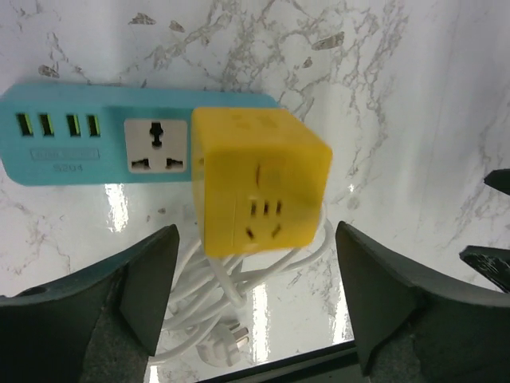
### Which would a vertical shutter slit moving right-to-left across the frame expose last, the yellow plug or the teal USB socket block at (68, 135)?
the teal USB socket block

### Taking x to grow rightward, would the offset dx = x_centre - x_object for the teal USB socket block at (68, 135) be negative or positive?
positive

